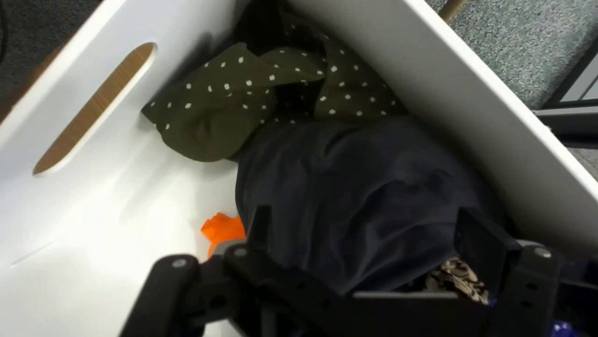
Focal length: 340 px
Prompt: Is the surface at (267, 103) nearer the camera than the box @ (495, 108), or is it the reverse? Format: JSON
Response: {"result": "box @ (495, 108)"}

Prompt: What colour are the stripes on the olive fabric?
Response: It has white dots, not stripes

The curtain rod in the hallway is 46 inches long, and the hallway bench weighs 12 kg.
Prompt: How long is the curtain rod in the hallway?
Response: 46 inches

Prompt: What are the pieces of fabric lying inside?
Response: A white box

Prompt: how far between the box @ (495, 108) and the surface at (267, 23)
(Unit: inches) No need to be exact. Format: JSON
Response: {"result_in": 7}

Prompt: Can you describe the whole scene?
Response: A white box with an oval handle slot holds several pieces of fabric, including a large dark one, an olive one with pale dots and a bit of bright orange. Black gripper fingers reach in from the bottom of the view. Grey carpet shows outside the box.

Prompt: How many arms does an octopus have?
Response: An octopus has eight arms.

